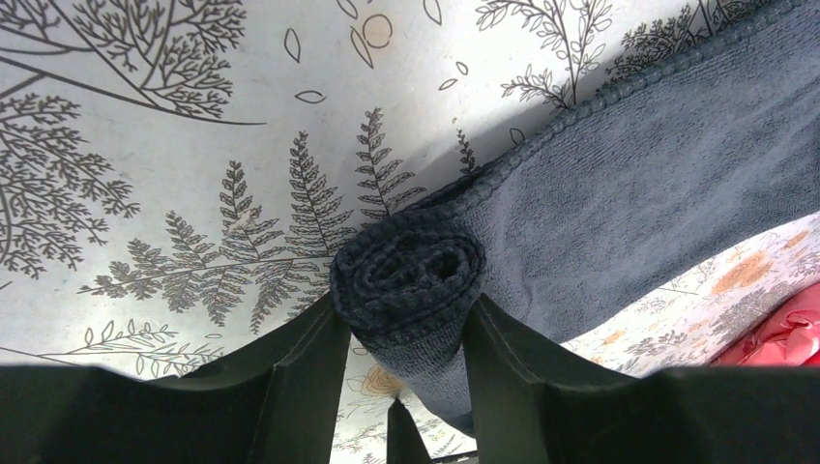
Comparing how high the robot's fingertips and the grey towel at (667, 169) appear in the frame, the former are lower.
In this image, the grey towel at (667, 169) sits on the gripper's right.
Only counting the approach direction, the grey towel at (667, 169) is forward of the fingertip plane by 0.044 m.
